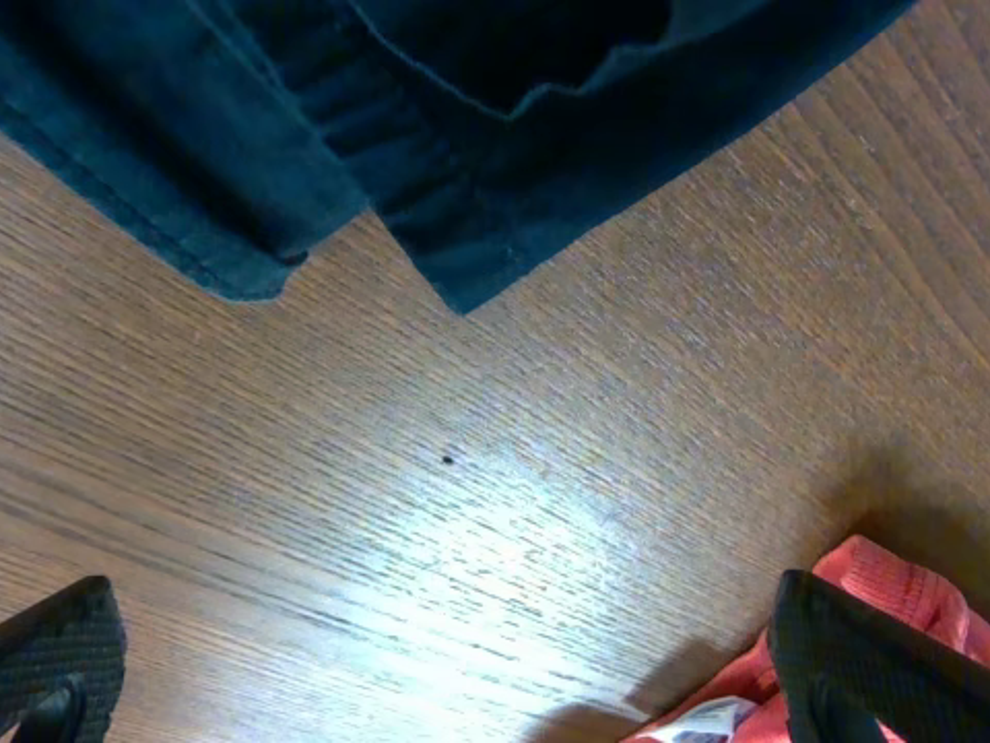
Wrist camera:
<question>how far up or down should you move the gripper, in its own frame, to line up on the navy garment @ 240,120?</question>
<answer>Shift 6.3 centimetres up.</answer>
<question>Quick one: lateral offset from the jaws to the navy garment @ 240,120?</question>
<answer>It comes to 2.8 centimetres to the left.</answer>
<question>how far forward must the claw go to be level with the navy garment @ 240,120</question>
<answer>2.5 centimetres ahead.</answer>
